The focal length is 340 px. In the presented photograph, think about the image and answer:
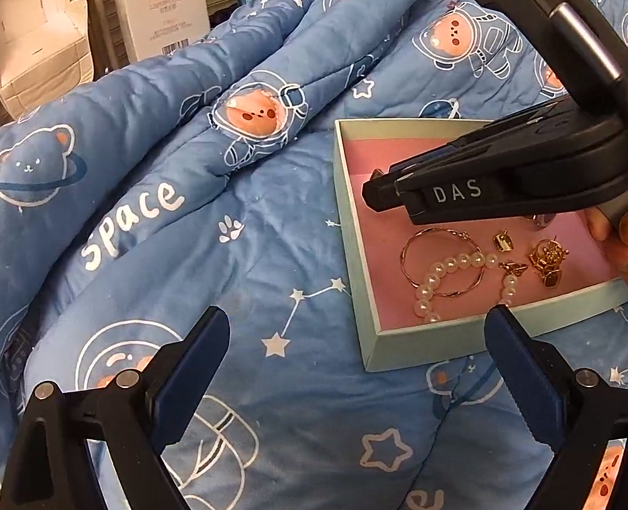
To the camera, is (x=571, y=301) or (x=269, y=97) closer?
(x=571, y=301)

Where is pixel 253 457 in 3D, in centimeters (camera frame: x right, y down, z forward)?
(-2.8, 8.7, 12.5)

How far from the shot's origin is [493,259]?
7.50 inches

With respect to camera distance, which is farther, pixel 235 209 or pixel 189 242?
pixel 235 209

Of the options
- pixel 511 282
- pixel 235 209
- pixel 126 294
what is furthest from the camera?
pixel 235 209

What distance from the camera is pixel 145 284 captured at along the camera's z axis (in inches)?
6.41

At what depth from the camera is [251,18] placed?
254mm

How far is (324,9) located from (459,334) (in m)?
0.313

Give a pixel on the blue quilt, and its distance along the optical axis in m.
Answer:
[165, 243], 0.179 m

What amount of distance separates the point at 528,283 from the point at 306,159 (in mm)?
182

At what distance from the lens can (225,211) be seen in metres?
0.213

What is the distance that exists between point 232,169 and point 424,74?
0.190m

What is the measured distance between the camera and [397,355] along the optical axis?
139mm

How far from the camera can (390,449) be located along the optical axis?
0.426 feet

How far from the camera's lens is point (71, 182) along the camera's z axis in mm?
146

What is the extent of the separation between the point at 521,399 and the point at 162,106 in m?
0.233

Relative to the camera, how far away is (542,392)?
6.5 centimetres

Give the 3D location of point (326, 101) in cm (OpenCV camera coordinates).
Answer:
(0.8, -12.4, 25.3)
